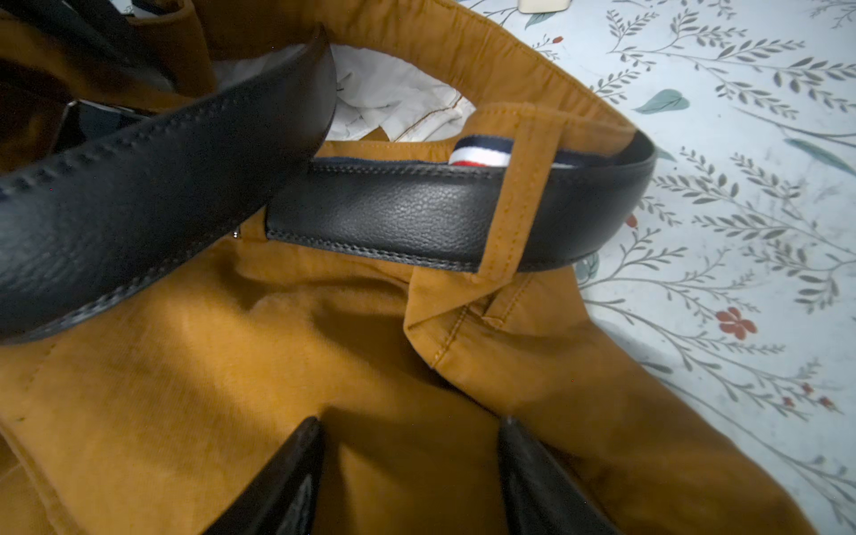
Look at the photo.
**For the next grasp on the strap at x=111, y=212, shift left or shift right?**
The strap at x=111, y=212? left.

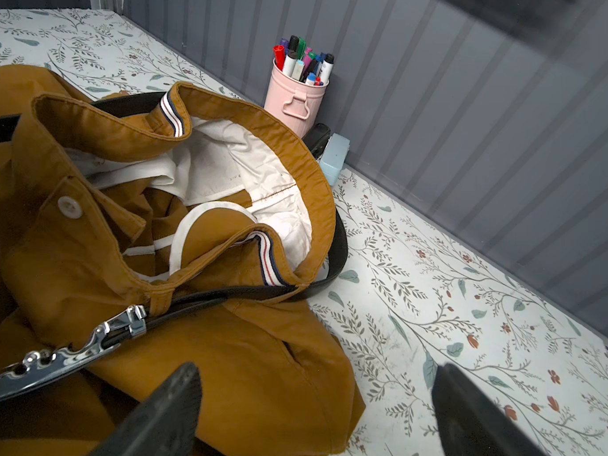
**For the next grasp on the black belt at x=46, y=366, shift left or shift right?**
The black belt at x=46, y=366? left.

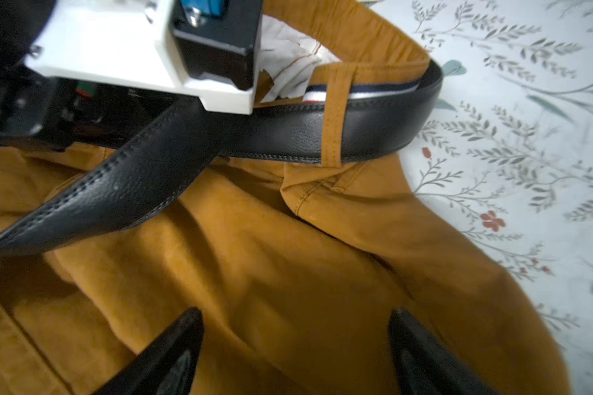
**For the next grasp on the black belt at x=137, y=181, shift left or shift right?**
The black belt at x=137, y=181? left.

